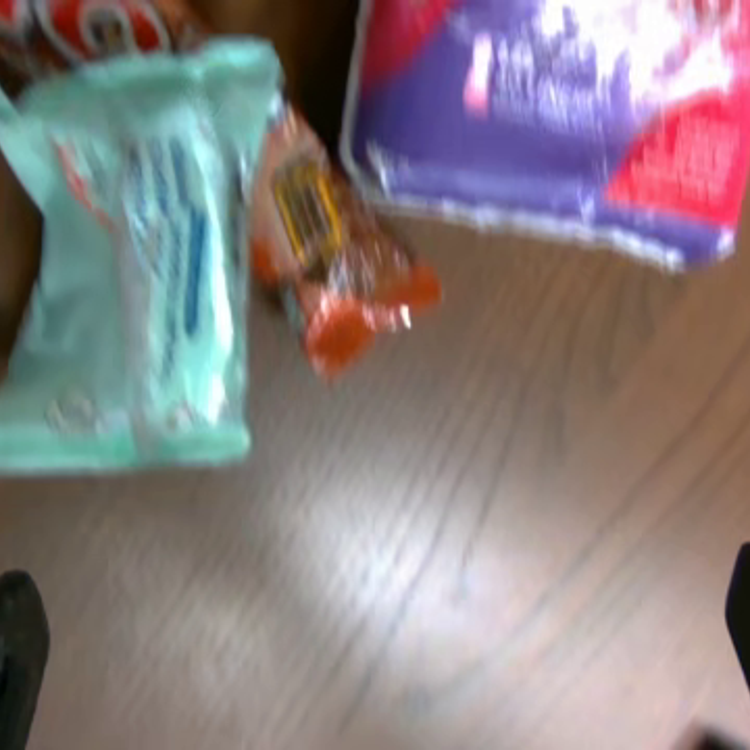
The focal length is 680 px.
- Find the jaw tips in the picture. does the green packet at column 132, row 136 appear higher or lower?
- In the picture, the green packet at column 132, row 136 appears higher than the jaw tips.
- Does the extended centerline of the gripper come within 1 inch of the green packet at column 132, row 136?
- no
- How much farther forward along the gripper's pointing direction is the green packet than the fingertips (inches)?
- Roughly 4.1 inches ahead of the tips.
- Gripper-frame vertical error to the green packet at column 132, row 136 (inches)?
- Move 2.2 inches up.
